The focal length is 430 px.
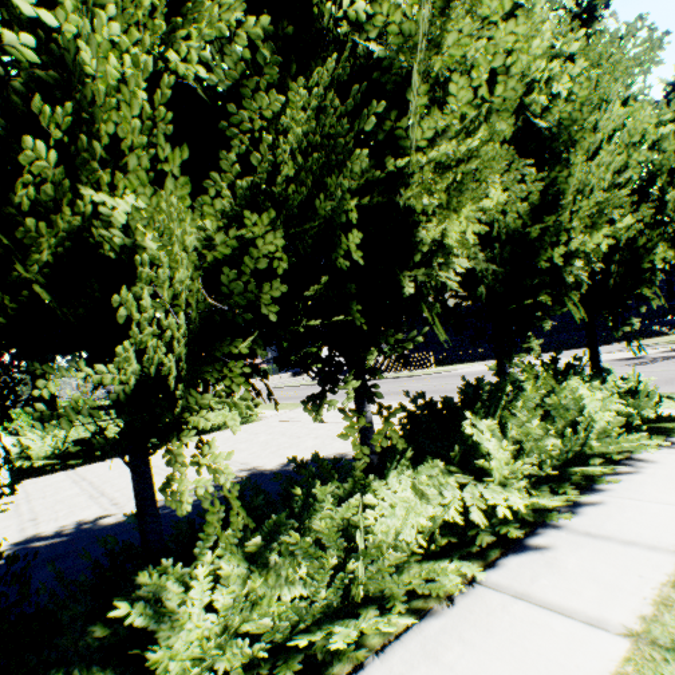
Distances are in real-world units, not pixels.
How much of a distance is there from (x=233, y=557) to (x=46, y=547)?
5220 millimetres

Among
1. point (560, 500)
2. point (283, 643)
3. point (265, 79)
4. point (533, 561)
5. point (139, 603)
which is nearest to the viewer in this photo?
point (139, 603)

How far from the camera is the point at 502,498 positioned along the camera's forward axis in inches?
166

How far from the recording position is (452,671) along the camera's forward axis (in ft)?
8.00

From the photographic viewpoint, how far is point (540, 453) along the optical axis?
4.56m

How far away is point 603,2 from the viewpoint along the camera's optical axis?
6.82m

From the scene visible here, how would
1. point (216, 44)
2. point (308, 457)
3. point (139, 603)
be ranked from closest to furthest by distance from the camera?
point (139, 603) < point (216, 44) < point (308, 457)

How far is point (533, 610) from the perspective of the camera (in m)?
2.88

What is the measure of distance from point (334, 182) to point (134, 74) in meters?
0.99

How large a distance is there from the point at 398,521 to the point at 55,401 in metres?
33.8

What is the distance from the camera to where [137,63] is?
1.94m

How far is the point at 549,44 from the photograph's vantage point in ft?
14.2

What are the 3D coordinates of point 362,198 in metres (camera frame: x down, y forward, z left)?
(-0.98, 3.19, -0.18)

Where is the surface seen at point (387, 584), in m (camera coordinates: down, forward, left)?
(1.88, 3.10, -0.38)

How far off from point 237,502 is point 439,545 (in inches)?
92.2

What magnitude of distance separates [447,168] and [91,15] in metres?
2.13

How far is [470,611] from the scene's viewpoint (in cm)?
298

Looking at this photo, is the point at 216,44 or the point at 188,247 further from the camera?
the point at 216,44

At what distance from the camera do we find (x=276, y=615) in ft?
8.39

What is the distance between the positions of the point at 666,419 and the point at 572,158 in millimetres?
4505

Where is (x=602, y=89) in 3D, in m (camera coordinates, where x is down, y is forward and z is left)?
(-2.60, 4.77, -2.80)

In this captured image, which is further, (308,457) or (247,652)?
(308,457)

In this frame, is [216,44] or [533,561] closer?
[216,44]
